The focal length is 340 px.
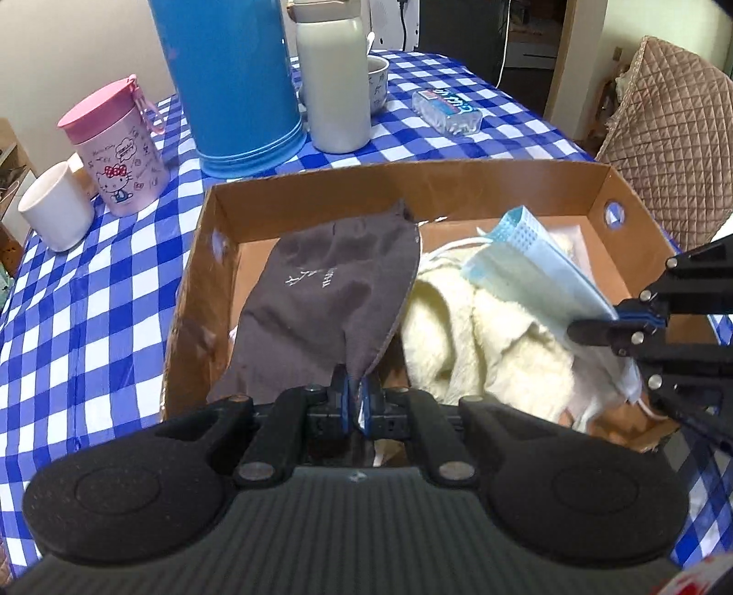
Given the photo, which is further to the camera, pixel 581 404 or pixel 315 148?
pixel 315 148

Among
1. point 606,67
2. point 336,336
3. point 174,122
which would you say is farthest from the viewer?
point 606,67

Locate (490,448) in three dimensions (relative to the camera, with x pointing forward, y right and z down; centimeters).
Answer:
(6.9, 3.1, 3.7)

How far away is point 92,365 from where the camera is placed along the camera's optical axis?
8.51 inches

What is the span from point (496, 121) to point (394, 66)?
246 mm

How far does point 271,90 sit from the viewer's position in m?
0.289

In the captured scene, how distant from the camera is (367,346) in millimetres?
140

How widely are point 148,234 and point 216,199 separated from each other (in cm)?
12.3

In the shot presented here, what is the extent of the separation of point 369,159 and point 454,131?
11.4 cm

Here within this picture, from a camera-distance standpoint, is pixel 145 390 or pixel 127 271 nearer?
pixel 145 390

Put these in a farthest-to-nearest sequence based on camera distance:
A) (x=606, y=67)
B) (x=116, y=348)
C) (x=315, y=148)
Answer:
(x=606, y=67) → (x=315, y=148) → (x=116, y=348)

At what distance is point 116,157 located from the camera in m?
0.265

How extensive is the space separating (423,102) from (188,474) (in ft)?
1.410

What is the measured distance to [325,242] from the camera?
202 millimetres

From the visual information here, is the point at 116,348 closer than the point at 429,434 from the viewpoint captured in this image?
No

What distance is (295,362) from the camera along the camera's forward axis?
17.6cm

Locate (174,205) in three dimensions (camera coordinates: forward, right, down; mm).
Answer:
(312, -190, -88)

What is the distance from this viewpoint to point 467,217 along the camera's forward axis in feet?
0.899

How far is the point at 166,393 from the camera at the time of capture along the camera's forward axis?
13.6 centimetres

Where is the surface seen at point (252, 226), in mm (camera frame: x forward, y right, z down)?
(258, -83, -51)

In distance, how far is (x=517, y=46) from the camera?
228.1 centimetres

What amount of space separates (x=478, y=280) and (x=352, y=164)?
0.758 ft

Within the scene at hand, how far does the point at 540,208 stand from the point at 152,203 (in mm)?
398
